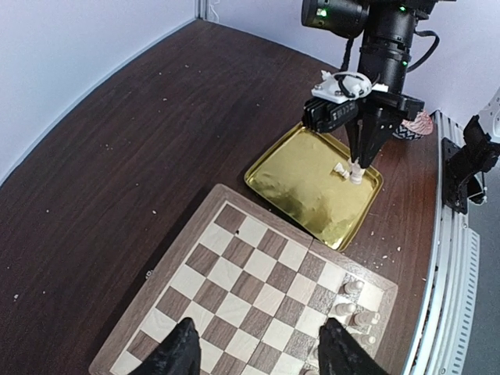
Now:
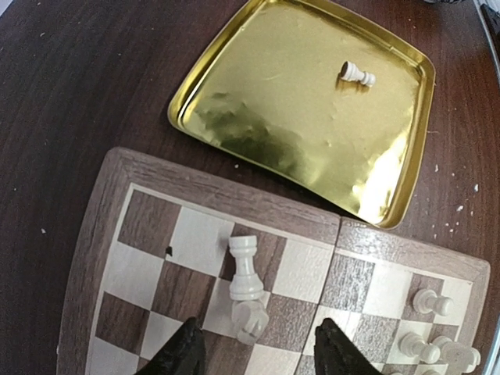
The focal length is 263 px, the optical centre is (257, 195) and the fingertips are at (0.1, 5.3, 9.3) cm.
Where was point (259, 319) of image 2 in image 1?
[269, 271]
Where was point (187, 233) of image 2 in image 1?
[247, 227]
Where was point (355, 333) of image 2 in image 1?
[313, 292]
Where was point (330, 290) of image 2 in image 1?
[303, 267]
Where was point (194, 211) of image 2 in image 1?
[252, 219]
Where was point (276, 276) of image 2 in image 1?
[281, 254]
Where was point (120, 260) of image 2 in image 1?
[212, 231]
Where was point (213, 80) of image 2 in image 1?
[265, 167]
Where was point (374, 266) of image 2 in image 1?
[325, 262]
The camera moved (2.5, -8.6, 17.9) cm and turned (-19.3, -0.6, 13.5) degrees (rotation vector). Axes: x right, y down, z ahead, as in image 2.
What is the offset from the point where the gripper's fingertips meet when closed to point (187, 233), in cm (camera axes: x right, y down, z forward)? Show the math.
Match in image 1: (247, 227)
Lens distortion: small
Corrected for the turn = (247, 227) rotated by (19.3, 0.6, -13.5) degrees = (247, 139)
Disparity in y = 139 - 233 = -94 px
Pixels from centre = 139 - 195 = -56 px
Depth = (focal length · move down - pixels from centre · move ahead) / disparity = (263 · (-8.6) - (-56) · 17.9) / (-94) = (-2261.8 - (-1002.4)) / (-94) = -1259.4 / (-94) = 13.4 cm
Right of the camera = (x - centre x) · depth / focal length = (187 - 257) · 13.4 / 263 = -3.6 cm
Down from the camera = (y - centre y) · depth / focal length = (233 - 195) · 13.4 / 263 = 1.9 cm
Offset = (right, down, depth) - fingertips = (-3.6, 1.9, 13.4) - (0.1, 5.3, 9.3) = (-3.7, -3.4, 4.1) cm
Between the fingers? no
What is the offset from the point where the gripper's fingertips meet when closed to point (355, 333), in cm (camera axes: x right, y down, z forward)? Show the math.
Match in image 1: (313, 292)
Lens distortion: large, but it mostly cancels out here
Corrected for the turn = (313, 292) rotated by (19.3, 0.6, -13.5) degrees = (323, 185)
Disparity in y = 185 - 333 = -148 px
Pixels from centre = 185 - 195 = -10 px
Depth = (focal length · move down - pixels from centre · move ahead) / disparity = (263 · (-8.6) - (-10) · 17.9) / (-148) = (-2261.8 - (-179)) / (-148) = -2082.8 / (-148) = 14.1 cm
Right of the camera ≈ 6.1 cm
Down from the camera ≈ 8.6 cm
Offset = (right, down, depth) - fingertips = (6.1, 8.6, 14.1) - (0.1, 5.3, 9.3) = (6.0, 3.3, 4.8) cm
Between the fingers? no
